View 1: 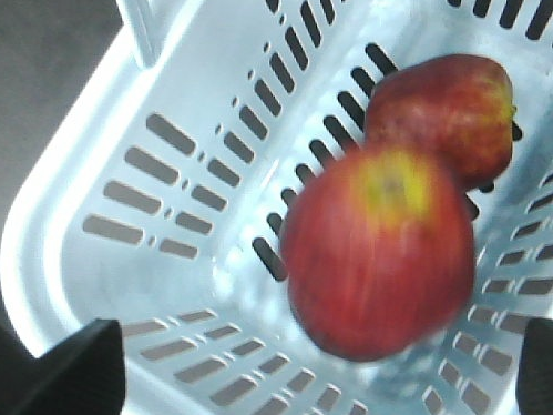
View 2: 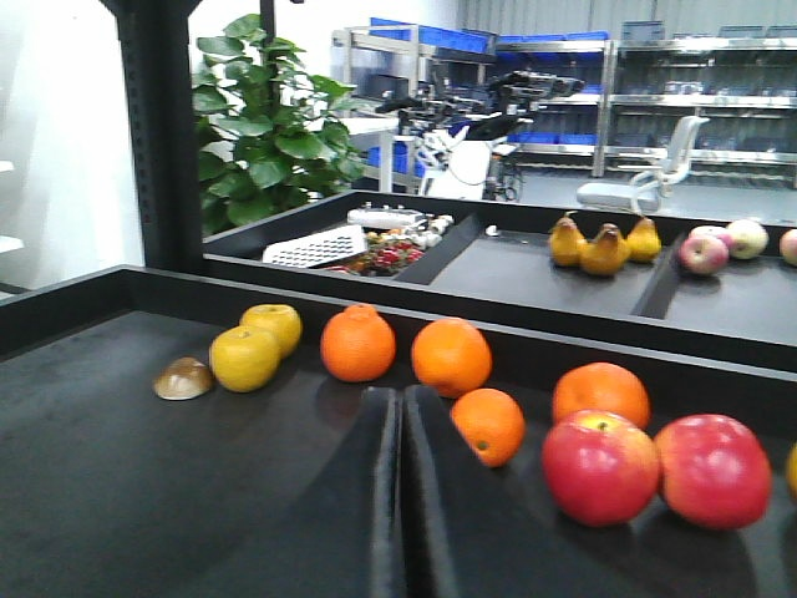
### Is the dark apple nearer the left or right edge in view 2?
right

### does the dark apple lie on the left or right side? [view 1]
right

